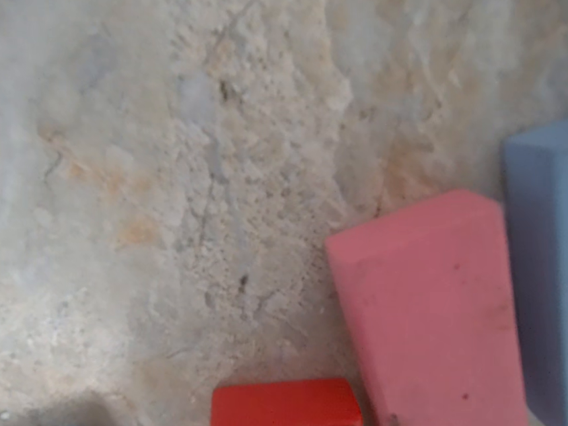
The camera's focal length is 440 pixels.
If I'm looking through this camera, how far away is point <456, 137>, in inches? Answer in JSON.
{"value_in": 3.4}

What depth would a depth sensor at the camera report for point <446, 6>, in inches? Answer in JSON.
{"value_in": 3.2}

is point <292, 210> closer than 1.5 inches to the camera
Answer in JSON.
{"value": false}

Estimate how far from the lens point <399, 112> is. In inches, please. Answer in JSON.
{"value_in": 3.3}

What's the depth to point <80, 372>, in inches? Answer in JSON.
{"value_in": 3.5}

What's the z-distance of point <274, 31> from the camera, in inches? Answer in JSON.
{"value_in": 3.1}

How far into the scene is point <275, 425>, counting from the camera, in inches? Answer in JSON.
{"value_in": 3.1}

